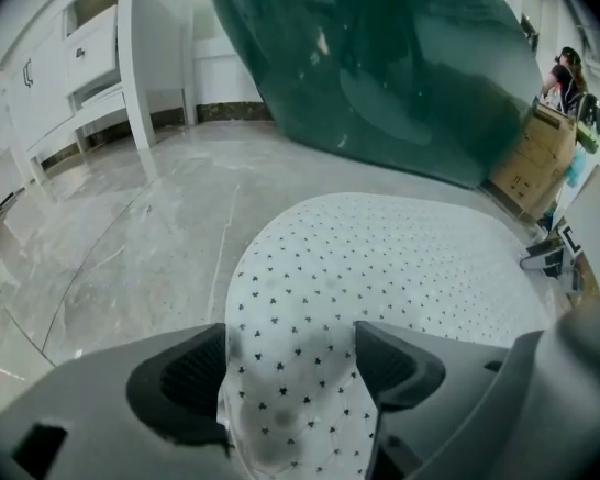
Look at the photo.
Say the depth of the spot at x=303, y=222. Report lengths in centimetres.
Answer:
~18.1 cm
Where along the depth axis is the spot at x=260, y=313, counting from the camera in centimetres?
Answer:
~10.9 cm
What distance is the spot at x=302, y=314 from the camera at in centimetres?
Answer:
~11.2 cm
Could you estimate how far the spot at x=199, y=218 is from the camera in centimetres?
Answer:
~17.6 cm
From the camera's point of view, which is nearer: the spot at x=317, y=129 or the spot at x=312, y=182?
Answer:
The spot at x=312, y=182
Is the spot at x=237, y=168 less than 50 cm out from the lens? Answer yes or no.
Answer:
Yes
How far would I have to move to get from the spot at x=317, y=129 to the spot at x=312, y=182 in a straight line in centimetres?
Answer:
~18.7 cm
